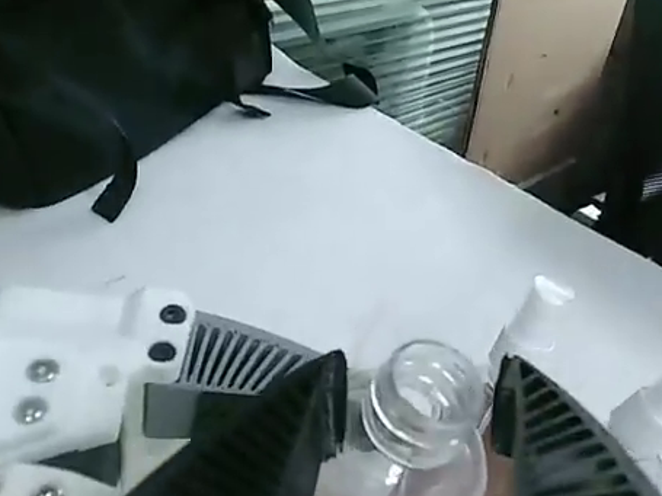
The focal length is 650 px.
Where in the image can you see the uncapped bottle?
[406, 488]

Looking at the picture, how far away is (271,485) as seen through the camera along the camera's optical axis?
9.8 centimetres

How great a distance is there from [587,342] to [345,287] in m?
0.17

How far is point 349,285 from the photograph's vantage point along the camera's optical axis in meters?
0.46

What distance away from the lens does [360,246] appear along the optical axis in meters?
0.49

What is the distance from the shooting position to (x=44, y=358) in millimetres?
126

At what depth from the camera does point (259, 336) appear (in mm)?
162

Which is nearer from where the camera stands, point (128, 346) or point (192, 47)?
point (128, 346)

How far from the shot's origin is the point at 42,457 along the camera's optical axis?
0.12 metres

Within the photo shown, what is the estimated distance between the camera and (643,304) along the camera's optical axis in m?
0.47

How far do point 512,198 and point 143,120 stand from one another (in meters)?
0.32

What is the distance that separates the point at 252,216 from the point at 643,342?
11.77 inches

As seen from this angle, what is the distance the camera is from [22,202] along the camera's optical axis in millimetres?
478

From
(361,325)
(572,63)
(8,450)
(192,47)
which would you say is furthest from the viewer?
(572,63)

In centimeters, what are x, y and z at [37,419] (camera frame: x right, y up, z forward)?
(-5.0, -3.0, 11.8)

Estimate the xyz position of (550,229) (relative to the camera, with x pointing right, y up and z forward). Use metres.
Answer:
(0.184, 0.016, 0.539)

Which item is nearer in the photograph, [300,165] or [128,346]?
[128,346]

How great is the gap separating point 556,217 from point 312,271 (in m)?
0.23
